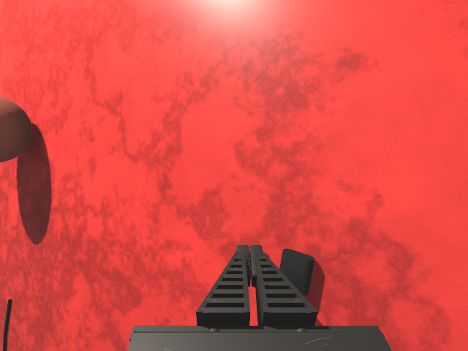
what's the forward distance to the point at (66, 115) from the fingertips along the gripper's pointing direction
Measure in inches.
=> 5.5
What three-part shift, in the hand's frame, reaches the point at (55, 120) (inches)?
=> 7.7 left, then 1.5 up, then 5.8 forward
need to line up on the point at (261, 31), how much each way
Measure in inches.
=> 0.3 right, then 4.6 up
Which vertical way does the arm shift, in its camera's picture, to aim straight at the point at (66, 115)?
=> up
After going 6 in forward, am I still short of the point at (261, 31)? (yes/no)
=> no
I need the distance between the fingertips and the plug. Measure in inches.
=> 1.2
